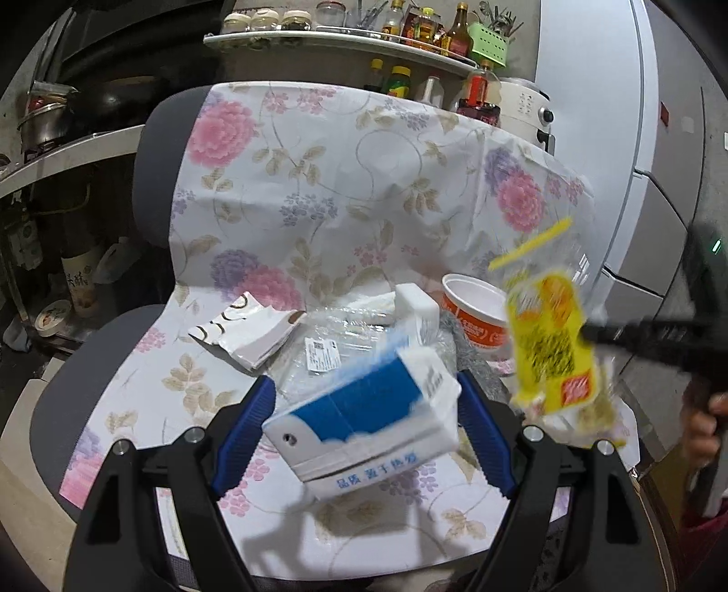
1. Estimate how far from the lens point (x=537, y=395) is. Round it. Tell me briefly.
Roughly 21 centimeters from the viewpoint.
2. How far from the camera would you say point (x=531, y=403) is? Round it. Tell me briefly.
21 centimeters, roughly.
3. Where along the depth axis is point (x=313, y=348), counting from the camera? Round it. Tell me briefly.
Looks like 33 centimeters.
